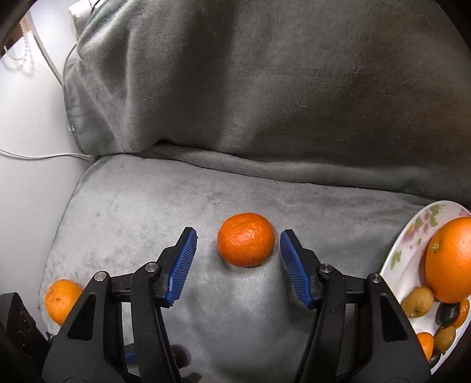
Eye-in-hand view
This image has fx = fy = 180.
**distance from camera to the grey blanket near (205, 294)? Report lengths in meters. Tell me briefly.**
0.124 m from the camera.

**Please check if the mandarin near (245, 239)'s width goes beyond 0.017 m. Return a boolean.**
true

